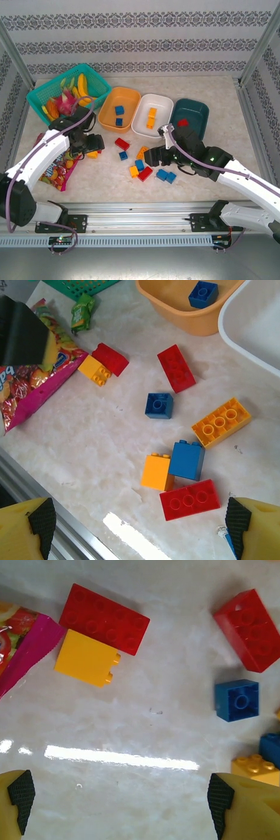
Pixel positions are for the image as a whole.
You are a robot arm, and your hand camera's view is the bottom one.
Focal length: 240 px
- Is the yellow brick at (x=87, y=658) within 2 cm of the gripper's line of approach?
- No
- Is the red brick at (x=105, y=618) within 2 cm of the gripper's line of approach?
- No
- Suppose you drive the end effector forward by 7 cm. Would you still come up short of the red brick at (x=105, y=618)?
- Yes
- Would a 5 cm advance of the TCP along its approach vector fall short of the yellow brick at (x=87, y=658)?
- Yes
